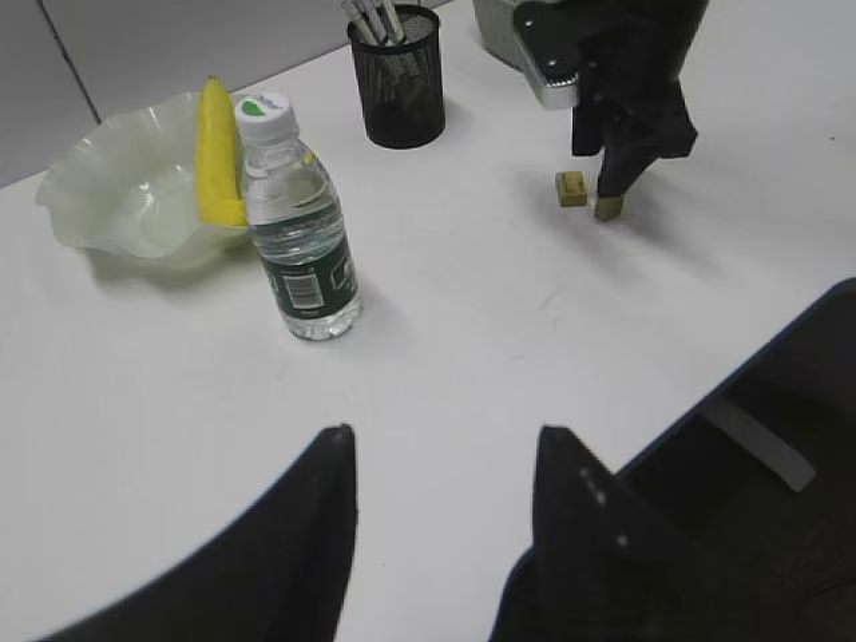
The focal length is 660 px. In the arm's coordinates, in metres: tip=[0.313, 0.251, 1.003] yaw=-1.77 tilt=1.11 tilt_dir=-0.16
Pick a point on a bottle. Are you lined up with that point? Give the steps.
Bottle: pixel (296, 221)
Where the gripper would land if lowered straight down: below the image
Error right in the image ≈ -0.093 m
Error up in the image ≈ 0.240 m
Image right, in the arm's axes = (cos(yaw), sin(yaw)) = (cos(-1.77), sin(-1.77)) = (-0.198, -0.980)
Image up, in the arm's axes = (-sin(yaw), cos(yaw)) = (0.980, -0.198)
Move = error right × image right + error up × image up = -0.093 × (-0.198, -0.980) + 0.240 × (0.980, -0.198) = (0.254, 0.044) m
Goal = tip + move = (0.313, 0.251) + (0.254, 0.044) = (0.567, 0.295) m
Length of the move = √(0.254² + 0.044²) = 0.258 m
Lined up (within 0.02 m)? 0.258 ≥ 0.02, so no
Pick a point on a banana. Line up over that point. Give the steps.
Banana: pixel (221, 206)
Where the gripper would land if lowered straight down: below the image
Error right in the image ≈ -0.182 m
Error up in the image ≈ 0.342 m
Image right, in the arm's axes = (cos(yaw), sin(yaw)) = (cos(-1.77), sin(-1.77)) = (-0.198, -0.980)
Image up, in the arm's axes = (-sin(yaw), cos(yaw)) = (0.980, -0.198)
Move = error right × image right + error up × image up = -0.182 × (-0.198, -0.980) + 0.342 × (0.980, -0.198) = (0.371, 0.111) m
Goal = tip + move = (0.313, 0.251) + (0.371, 0.111) = (0.684, 0.362) m
Length of the move = √(0.371² + 0.111²) = 0.387 m
Already lined up (within 0.02 m)? 0.387 ≥ 0.02, so no
